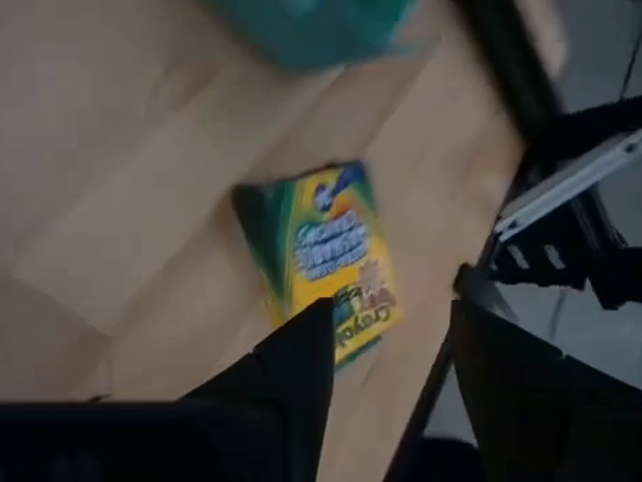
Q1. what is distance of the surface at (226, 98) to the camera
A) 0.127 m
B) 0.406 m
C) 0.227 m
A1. C

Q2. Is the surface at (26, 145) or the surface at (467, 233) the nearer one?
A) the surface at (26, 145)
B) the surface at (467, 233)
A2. A

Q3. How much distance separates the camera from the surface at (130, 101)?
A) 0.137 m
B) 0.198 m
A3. B

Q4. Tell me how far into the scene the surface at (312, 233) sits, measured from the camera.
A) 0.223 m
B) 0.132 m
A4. A

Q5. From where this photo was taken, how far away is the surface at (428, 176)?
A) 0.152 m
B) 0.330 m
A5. B

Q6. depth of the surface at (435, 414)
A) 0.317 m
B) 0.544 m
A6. A

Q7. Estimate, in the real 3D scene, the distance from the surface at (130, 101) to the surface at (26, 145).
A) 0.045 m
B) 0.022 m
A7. A

